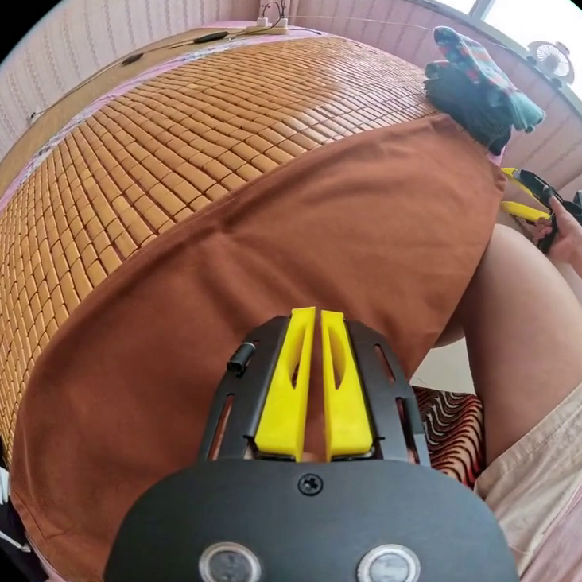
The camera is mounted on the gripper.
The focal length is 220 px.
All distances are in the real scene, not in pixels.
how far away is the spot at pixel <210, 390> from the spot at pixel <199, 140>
33.5 centimetres
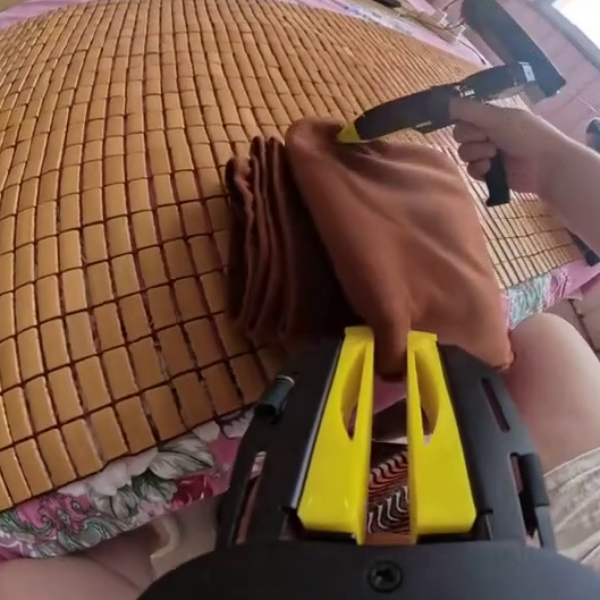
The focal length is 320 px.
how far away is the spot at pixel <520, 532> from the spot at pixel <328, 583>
4.0 centimetres
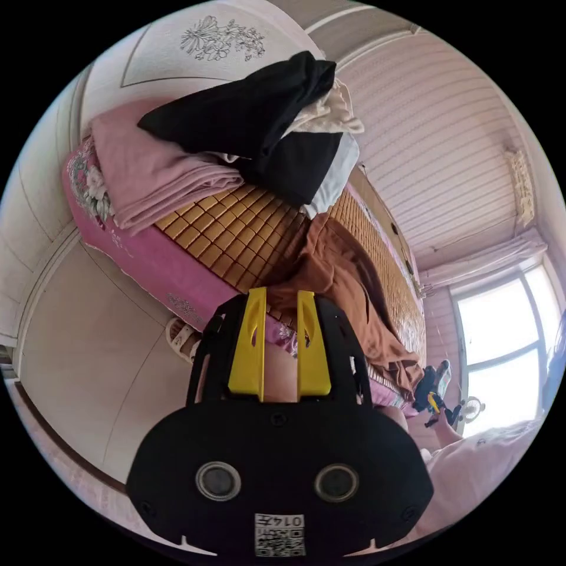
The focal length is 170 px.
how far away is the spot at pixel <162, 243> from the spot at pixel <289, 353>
28.1 centimetres
